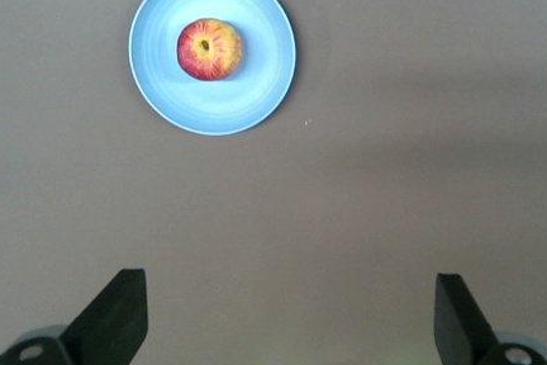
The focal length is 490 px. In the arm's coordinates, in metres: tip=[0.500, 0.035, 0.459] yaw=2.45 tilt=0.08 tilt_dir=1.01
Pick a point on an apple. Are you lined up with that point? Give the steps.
Apple: at (210, 46)
Spot straight below the gripper: (311, 104)
Offset right in the image ≈ -0.109 m
Offset up in the image ≈ 0.078 m
Image right, in the arm's axes = (cos(yaw), sin(yaw)) = (cos(2.45), sin(2.45)) = (-0.770, 0.638)
Image up, in the arm's axes = (-sin(yaw), cos(yaw)) = (-0.638, -0.770)
Move = offset right × image right + offset up × image up = -0.109 × (-0.770, 0.638) + 0.078 × (-0.638, -0.770) = (0.034, -0.130) m
Target = tip + move = (0.500, 0.035) + (0.034, -0.130) = (0.534, -0.095) m
Distance to move = √(0.034² + (-0.130)²) = 0.134 m
Lined up (within 0.02 m)? 0.134 ≥ 0.02, so no
